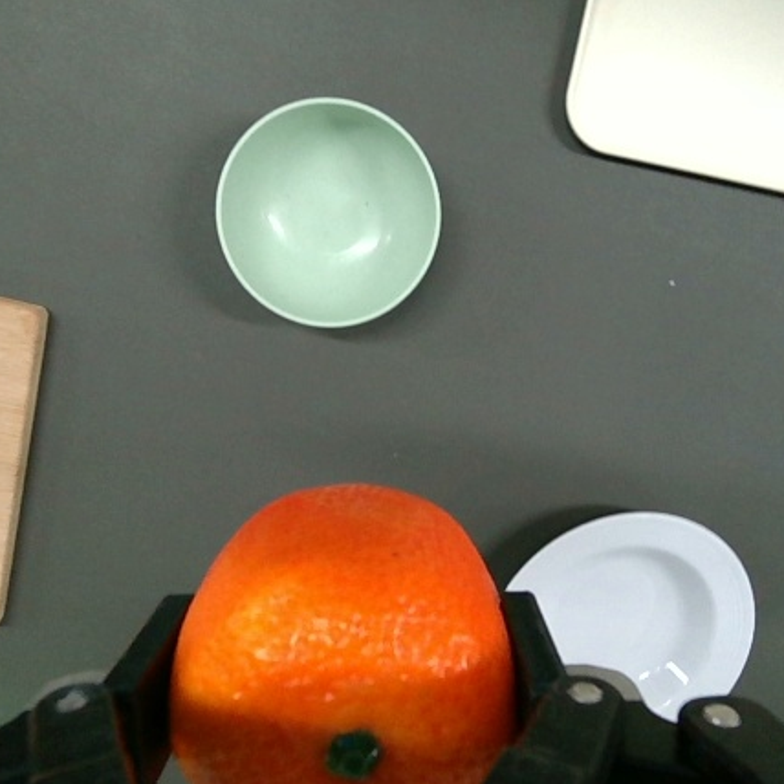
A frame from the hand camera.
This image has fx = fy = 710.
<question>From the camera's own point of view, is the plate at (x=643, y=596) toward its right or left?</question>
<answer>Right.</answer>
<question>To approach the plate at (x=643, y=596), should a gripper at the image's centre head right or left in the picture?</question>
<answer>Right.</answer>
